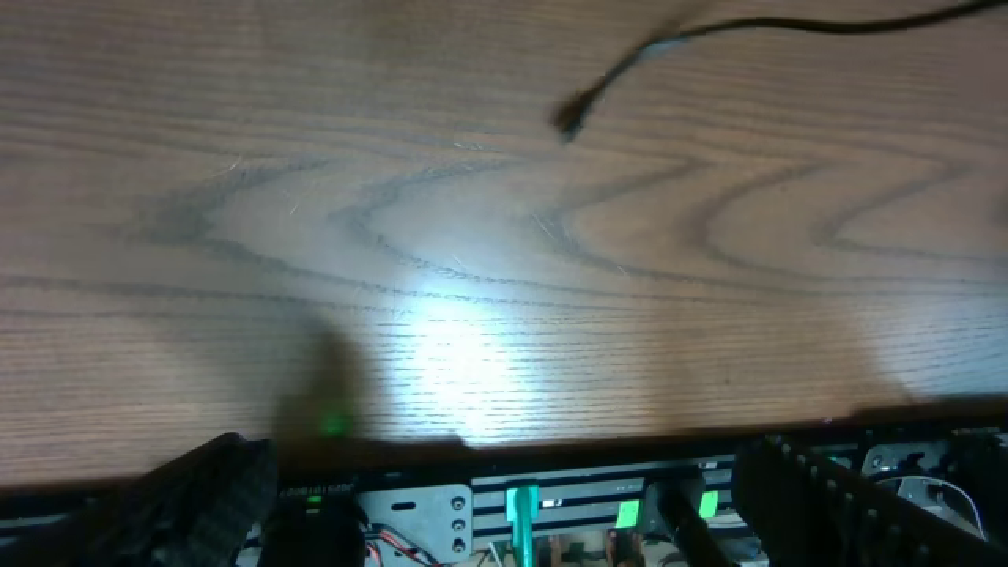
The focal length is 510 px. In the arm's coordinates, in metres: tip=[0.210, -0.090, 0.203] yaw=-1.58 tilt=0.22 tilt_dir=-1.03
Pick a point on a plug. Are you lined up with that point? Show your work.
Plug: at (570, 117)
Going straight down, the gripper lands at: (437, 217)
Error right in the image ≈ 0.076 m
Error up in the image ≈ 0.056 m
Image right, in the arm's axes = (cos(yaw), sin(yaw)) = (cos(-1.58), sin(-1.58)) = (-0.009, -1.000)
Image up, in the arm's axes = (-sin(yaw), cos(yaw)) = (1.000, -0.009)
Move = error right · image right + error up · image up = 0.076 · (-0.009, -1.000) + 0.056 · (1.000, -0.009) = (0.055, -0.077) m
Goal = tip + move = (0.210, -0.090) + (0.055, -0.077) = (0.265, -0.167) m
Distance to move = √(0.055² + (-0.077)²) = 0.095 m
Lined up (within 0.02 m)? 0.095 ≥ 0.02, so no
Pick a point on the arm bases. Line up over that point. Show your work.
Arm bases: at (520, 489)
Going straight down, the gripper lands at: (437, 217)
Error right in the image ≈ 0.049 m
Error up in the image ≈ -0.184 m
Image right, in the arm's axes = (cos(yaw), sin(yaw)) = (cos(-1.58), sin(-1.58)) = (-0.009, -1.000)
Image up, in the arm's axes = (-sin(yaw), cos(yaw)) = (1.000, -0.009)
Move = error right · image right + error up · image up = 0.049 · (-0.009, -1.000) + (-0.184) · (1.000, -0.009) = (-0.184, -0.047) m
Goal = tip + move = (0.210, -0.090) + (-0.184, -0.047) = (0.026, -0.137) m
Distance to move = √((-0.184)² + (-0.047)²) = 0.190 m
Already lined up (within 0.02 m)? 0.190 ≥ 0.02, so no
